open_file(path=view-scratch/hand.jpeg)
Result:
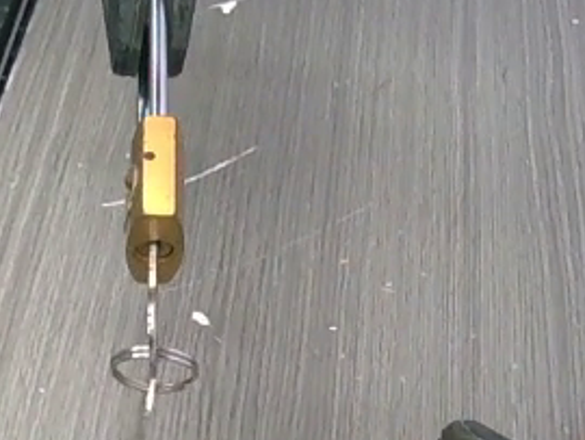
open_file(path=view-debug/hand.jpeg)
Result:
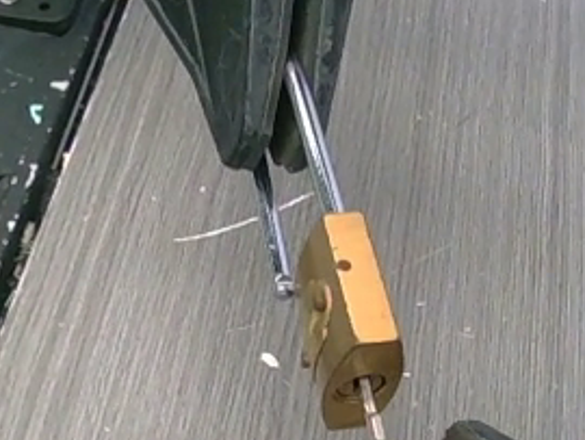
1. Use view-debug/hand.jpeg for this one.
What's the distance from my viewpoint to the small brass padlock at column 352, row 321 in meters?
The small brass padlock at column 352, row 321 sits 0.131 m from the camera.
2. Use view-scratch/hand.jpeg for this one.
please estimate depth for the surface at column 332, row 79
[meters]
The camera is separated from the surface at column 332, row 79 by 0.450 m.
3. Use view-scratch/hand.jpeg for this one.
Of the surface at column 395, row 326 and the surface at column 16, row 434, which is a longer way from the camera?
Seen from the camera, of the surface at column 395, row 326 and the surface at column 16, row 434 the further one is the surface at column 395, row 326.
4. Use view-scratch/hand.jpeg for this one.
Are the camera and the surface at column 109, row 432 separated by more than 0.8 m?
no
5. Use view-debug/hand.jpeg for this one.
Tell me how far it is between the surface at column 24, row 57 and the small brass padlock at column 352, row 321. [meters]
Going straight from the surface at column 24, row 57 to the small brass padlock at column 352, row 321 covers 0.362 m.
